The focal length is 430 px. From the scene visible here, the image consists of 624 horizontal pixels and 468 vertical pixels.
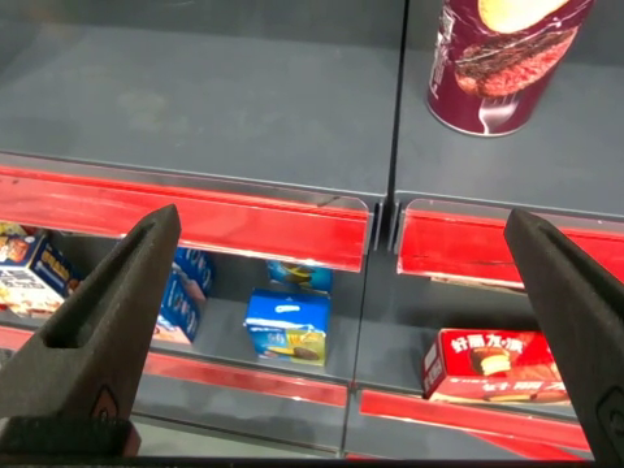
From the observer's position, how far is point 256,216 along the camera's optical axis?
0.256 meters

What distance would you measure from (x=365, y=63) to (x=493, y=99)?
0.106 metres

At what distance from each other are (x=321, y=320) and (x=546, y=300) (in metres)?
0.419

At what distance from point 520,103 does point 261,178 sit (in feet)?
0.515

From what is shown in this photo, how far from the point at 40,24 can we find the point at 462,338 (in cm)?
53.4

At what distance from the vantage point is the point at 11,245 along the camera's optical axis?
0.564 metres

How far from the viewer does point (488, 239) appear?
0.237m

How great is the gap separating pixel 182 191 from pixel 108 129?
0.250 ft

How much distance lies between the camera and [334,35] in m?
0.329

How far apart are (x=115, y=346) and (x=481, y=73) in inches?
8.95

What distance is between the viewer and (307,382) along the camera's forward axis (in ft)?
2.014

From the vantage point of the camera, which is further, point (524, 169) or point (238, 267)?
point (238, 267)

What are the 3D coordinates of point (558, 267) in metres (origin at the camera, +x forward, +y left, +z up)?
(0.096, -0.056, -0.008)

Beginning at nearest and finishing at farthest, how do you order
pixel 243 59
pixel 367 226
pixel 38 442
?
pixel 38 442
pixel 367 226
pixel 243 59

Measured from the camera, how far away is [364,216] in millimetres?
243

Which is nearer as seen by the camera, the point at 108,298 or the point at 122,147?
the point at 108,298

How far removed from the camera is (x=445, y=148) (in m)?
0.261

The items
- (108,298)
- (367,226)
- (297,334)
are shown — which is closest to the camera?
(108,298)

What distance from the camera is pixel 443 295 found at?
668 millimetres

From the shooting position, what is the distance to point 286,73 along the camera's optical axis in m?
0.307

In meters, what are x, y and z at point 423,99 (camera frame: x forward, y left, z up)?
(0.286, -0.075, 0.091)

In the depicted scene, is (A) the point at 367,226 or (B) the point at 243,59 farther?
(B) the point at 243,59

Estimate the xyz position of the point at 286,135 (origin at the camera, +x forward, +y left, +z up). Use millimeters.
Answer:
(273, 16, 63)
